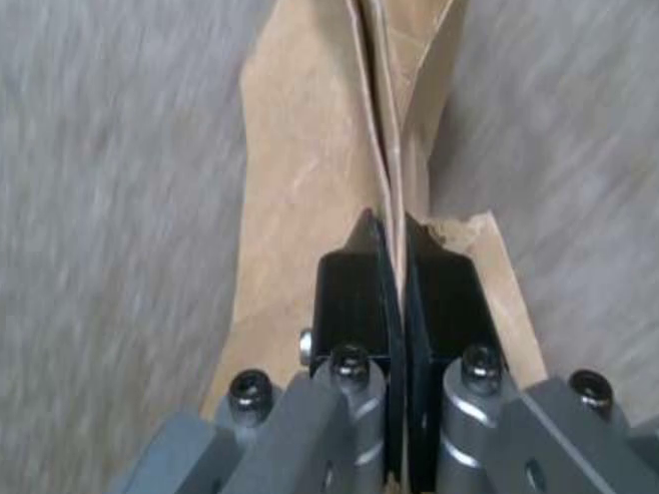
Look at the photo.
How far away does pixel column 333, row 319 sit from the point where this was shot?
4.2 inches.
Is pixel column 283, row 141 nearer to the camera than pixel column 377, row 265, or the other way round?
Pixel column 377, row 265.
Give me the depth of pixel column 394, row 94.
5.4 inches.
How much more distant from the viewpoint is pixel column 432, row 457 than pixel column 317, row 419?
0.9 inches.
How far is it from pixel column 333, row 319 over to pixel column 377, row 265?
0.8 inches.
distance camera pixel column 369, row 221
5.3 inches.
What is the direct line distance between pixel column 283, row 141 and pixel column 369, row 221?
2.2 inches.
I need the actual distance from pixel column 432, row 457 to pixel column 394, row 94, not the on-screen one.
2.9 inches.
